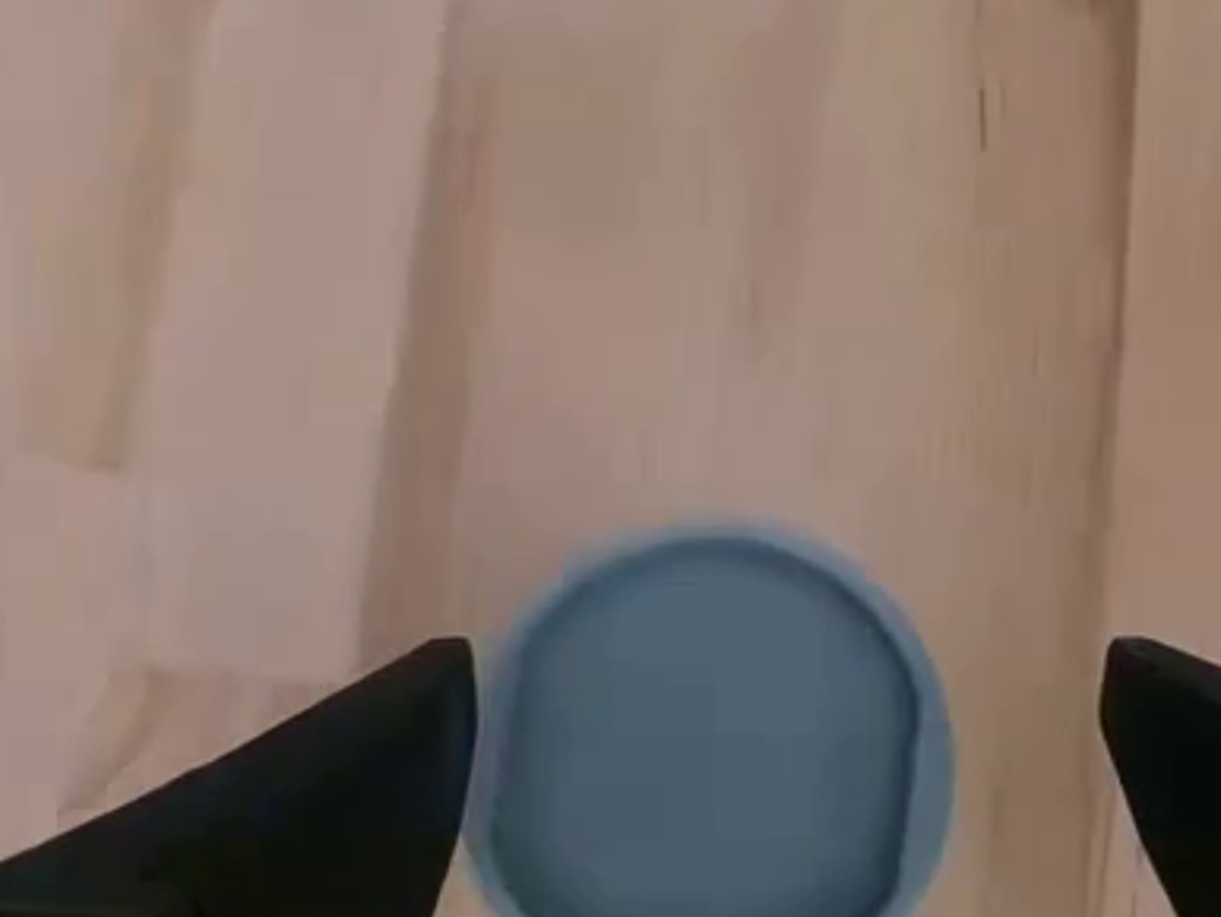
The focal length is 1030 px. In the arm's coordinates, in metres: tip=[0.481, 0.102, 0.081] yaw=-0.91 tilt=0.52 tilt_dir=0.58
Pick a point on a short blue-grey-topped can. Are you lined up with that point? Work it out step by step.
Short blue-grey-topped can: at (710, 795)
Where the gripper would land: (770, 670)
Error right in the image: about -0.008 m
Error up in the image: about -0.017 m
Image right, in the arm's axes = (cos(yaw), sin(yaw)) = (cos(-0.91), sin(-0.91)) = (0.614, -0.790)
Image up, in the arm's axes = (-sin(yaw), cos(yaw)) = (0.790, 0.614)
Move = error right * image right + error up * image up = -0.008 * (0.614, -0.790) + (-0.017) * (0.790, 0.614) = (-0.018, -0.004) m
Target = tip + move = (0.481, 0.102) + (-0.018, -0.004) = (0.463, 0.098) m
Length of the move = sqrt((-0.018)^2 + (-0.004)^2) = 0.018 m
Lined up (within 0.02 m)? 0.018 < 0.02, so yes
